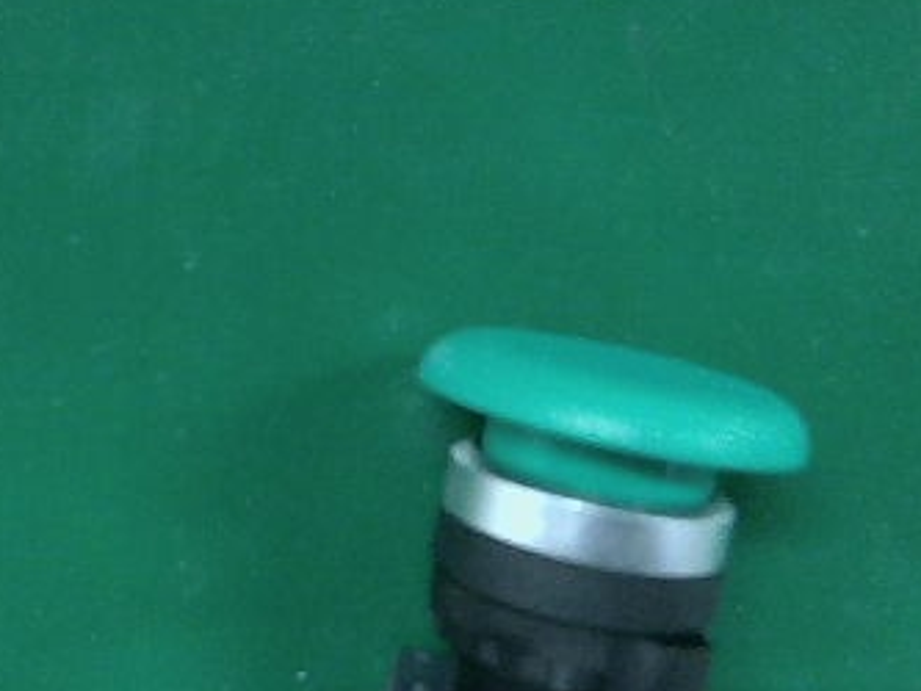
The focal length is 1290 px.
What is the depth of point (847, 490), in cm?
13.7
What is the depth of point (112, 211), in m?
0.133
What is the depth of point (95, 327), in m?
0.133
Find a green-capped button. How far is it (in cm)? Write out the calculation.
Pixel: (620, 427)
Edges: (428, 386), (804, 465)
Apparent span = sqrt((804 - 428)^2 + (465 - 386)^2) = 384 px
Actual span ≈ 3.6 cm
Depth = focal length * actual span / apparent span = 1290 * 3.6 / 384 = 12.1 cm
